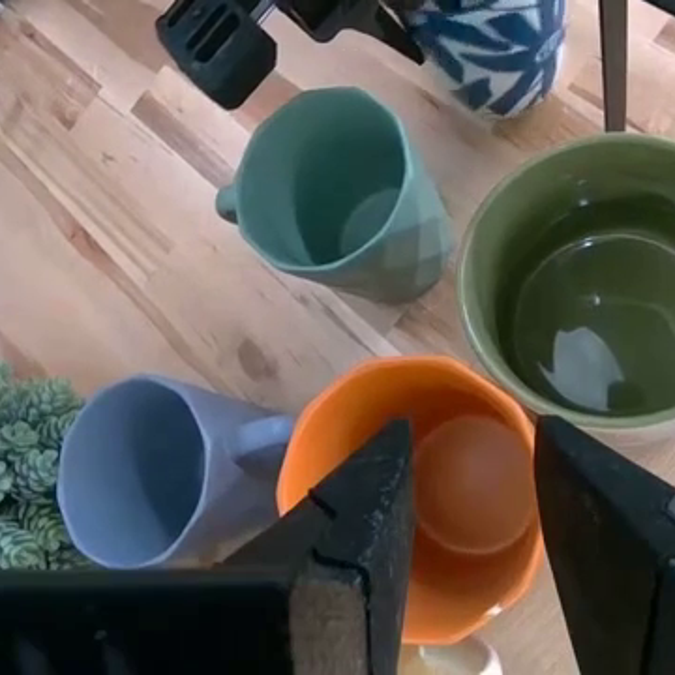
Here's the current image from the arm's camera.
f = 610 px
(1) If I put my fingers on the right side of the green mug at pixel x=330, y=203, from the camera's view, are they between the green mug at pixel x=330, y=203 and the orange mug at pixel x=477, y=537?
Solution: yes
(2) If the robot kept only the left half of the image, would the orange mug at pixel x=477, y=537 still be visible?
Solution: no
